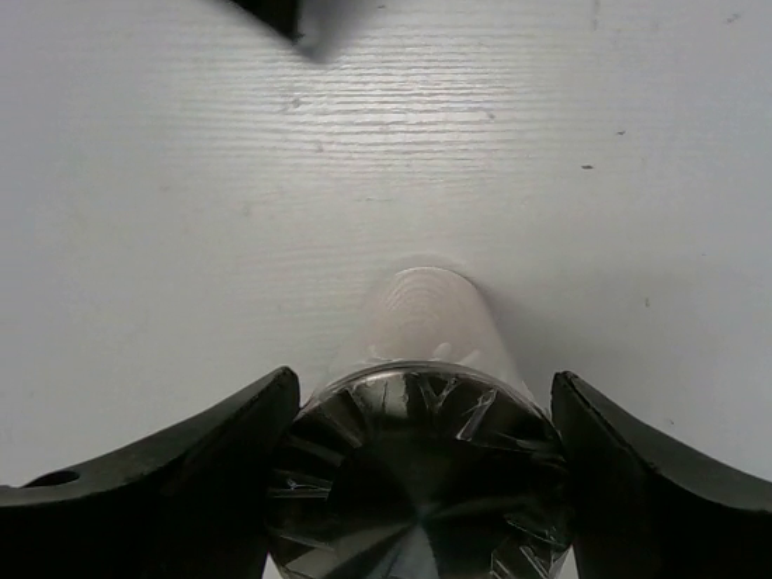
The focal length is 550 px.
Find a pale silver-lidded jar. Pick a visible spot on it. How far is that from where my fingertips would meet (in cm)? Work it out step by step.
Where the fingertips would meet: pixel (426, 381), depth ≈ 14.9 cm
Pale silver-lidded jar: pixel (418, 515), depth ≈ 10.9 cm
Forward = object depth − fingertip depth = 10.9 − 14.9 = -4.0 cm
Right of the fingertips ≈ 0.0 cm
Down from the fingertips ≈ 2.2 cm
Straight-line distance = √(forward² + right² + down²) = √((-4.0)² + 0.0² + 2.2²) = 4.6 cm
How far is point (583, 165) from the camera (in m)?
0.258
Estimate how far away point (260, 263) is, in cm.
26.6
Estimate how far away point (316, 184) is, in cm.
25.8
